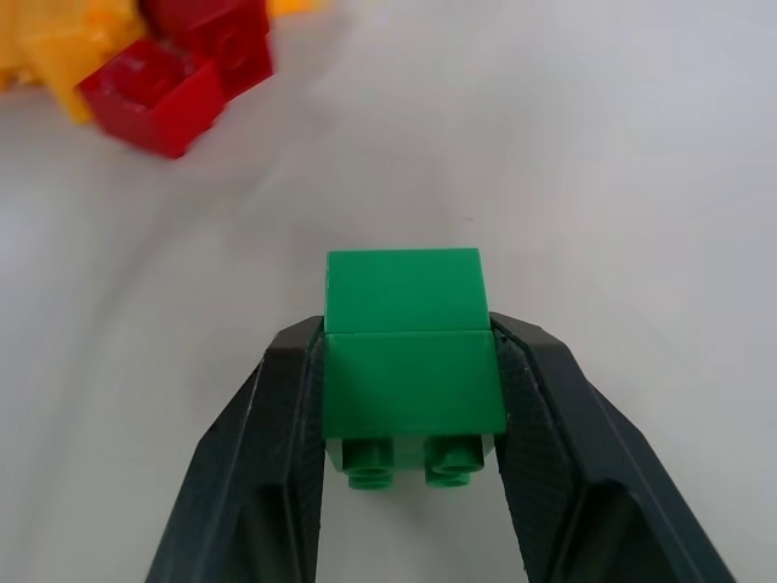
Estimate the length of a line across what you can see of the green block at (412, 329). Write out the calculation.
True span ≈ 4.2 cm
Endpoints: (411, 249), (416, 467)
Span in pixels = √((416 − 411)² + (467 − 249)²) = 218 px
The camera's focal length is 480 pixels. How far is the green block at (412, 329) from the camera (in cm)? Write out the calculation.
Distance = focal length × true span ÷ span in pixels = 480 × 4.2 ÷ 218 = 9.2 cm
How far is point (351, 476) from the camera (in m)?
0.089
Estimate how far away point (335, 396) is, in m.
0.083
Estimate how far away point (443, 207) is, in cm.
15.1
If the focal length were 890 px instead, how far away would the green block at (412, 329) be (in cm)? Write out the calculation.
Distance = focal length × true span ÷ span in pixels = 890 × 4.2 ÷ 218 = 17.1 cm
